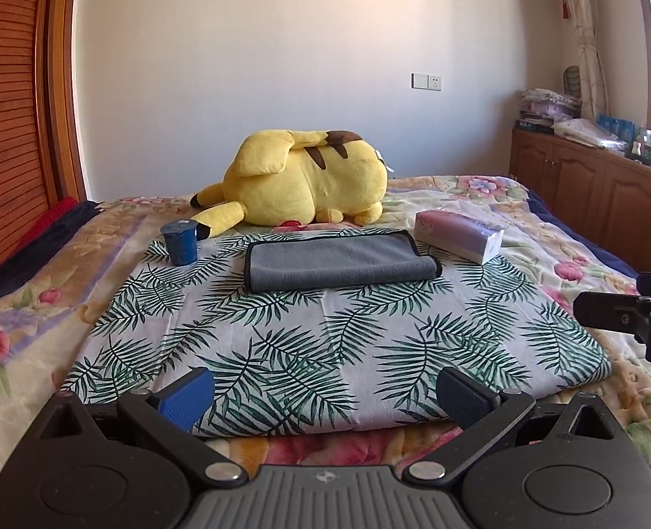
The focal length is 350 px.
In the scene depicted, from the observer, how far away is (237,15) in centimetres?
133.1

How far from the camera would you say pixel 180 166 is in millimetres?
1646

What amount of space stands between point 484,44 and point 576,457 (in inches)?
82.09

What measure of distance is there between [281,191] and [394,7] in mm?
1419

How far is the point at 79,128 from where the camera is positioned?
1.421 metres

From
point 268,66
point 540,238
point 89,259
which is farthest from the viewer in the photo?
point 268,66

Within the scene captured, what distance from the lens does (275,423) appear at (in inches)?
10.66

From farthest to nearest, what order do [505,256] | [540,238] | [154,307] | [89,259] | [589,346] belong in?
[540,238], [505,256], [89,259], [154,307], [589,346]

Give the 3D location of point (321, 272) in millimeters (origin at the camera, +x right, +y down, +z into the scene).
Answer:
(-5, 12, 480)

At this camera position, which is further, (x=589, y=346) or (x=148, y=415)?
(x=589, y=346)

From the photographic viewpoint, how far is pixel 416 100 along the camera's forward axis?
5.311ft

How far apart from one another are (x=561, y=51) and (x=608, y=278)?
6.181 feet

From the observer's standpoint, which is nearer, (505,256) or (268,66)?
(505,256)

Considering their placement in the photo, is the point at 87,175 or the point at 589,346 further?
the point at 87,175

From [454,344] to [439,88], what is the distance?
1668mm

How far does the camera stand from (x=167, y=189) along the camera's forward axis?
1691 millimetres

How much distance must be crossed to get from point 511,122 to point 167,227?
1.927m

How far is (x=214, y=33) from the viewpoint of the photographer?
53.48 inches

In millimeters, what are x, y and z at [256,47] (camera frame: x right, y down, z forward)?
(-336, -1068, 1427)

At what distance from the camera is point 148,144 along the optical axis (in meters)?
1.565

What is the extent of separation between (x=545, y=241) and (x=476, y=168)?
124.2cm

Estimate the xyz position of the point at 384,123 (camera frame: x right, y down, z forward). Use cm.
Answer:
(30.3, -73.3, 166.6)

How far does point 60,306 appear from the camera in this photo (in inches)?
17.05
